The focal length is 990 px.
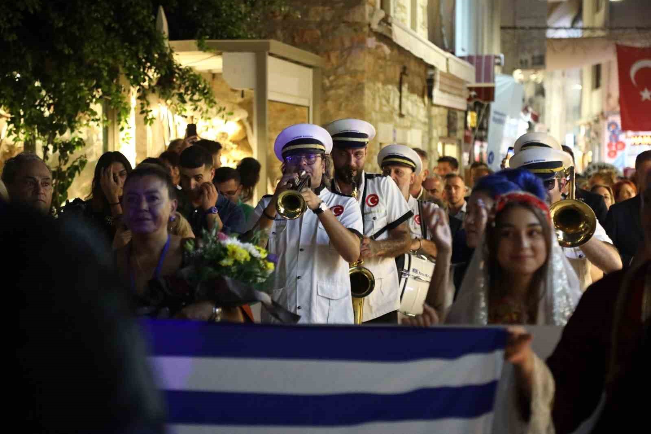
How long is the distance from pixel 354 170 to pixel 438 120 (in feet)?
42.2

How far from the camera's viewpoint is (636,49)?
19.1 meters

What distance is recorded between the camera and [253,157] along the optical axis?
1089 centimetres

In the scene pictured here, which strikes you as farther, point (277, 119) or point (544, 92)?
point (544, 92)

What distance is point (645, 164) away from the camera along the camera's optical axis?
7723 mm

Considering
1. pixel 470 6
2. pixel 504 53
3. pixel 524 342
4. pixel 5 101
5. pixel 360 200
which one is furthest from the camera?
pixel 504 53

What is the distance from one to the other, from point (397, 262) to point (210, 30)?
216 inches

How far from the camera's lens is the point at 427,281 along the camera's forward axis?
633 centimetres

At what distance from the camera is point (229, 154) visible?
11156 millimetres

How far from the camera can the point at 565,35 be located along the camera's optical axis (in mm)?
50062

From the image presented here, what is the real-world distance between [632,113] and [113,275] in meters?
17.6

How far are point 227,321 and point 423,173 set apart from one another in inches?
216

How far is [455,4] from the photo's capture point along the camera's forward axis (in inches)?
841

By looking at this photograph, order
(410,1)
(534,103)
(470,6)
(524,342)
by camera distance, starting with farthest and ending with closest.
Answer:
(534,103)
(470,6)
(410,1)
(524,342)

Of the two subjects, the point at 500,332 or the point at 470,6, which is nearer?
the point at 500,332

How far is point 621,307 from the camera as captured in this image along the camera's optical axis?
2.51 meters

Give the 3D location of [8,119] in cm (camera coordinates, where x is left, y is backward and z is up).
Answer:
(288, -899, 88)

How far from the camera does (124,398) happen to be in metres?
1.07

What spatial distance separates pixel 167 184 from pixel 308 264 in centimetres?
126

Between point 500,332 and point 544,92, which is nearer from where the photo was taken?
point 500,332

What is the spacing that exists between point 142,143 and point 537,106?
49.9 metres

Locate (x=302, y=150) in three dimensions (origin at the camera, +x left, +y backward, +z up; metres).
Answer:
(0.13, -5.37, 0.36)

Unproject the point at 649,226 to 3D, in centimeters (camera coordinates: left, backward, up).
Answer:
(-89, -271, -3)
